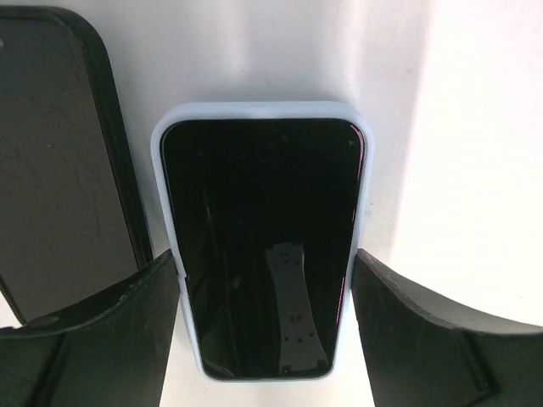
How far past the fingertips, in the pointing direction, is the dark-cased phone at (59,170)?
Answer: Still 0.4 in.
Is the dark-cased phone at (59,170) to your left, gripper-wise? Reply YES or NO.
Answer: YES
Find the depth of the pale case at (259,246).
Answer: Approximately 5.1 in.
